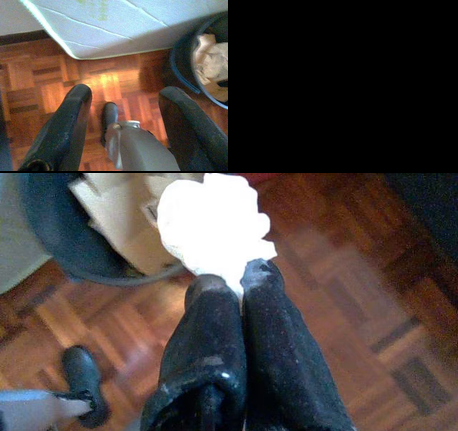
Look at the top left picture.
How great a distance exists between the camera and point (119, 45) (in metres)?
0.521

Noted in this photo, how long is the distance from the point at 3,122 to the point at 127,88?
552 mm

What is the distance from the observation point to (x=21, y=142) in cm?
61.1

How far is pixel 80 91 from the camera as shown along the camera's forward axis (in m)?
0.088

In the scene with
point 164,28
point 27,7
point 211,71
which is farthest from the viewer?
point 211,71

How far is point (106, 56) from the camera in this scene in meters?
0.653

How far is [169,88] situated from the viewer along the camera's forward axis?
0.095 metres

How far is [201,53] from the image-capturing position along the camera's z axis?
0.494 m

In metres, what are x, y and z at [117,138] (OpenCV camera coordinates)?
(0.006, 0.110, 0.300)

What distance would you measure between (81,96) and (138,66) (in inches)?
24.07

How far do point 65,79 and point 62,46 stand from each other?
23.0 centimetres

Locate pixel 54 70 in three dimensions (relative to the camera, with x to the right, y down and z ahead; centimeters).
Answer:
(-26.6, -6.6, 63.4)

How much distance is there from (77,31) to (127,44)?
0.726 ft

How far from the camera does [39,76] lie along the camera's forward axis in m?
0.629

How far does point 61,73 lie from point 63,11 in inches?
16.04

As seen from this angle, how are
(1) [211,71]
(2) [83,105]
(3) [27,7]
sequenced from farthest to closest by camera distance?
(1) [211,71]
(3) [27,7]
(2) [83,105]

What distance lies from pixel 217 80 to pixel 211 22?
226 millimetres

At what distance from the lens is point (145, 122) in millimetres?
676

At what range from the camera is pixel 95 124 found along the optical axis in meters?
0.647

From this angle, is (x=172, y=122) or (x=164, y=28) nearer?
(x=172, y=122)

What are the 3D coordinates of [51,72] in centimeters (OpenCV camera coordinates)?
(-28.1, -5.5, 63.3)

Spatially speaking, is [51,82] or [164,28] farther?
[51,82]

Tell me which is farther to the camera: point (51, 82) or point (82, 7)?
point (51, 82)
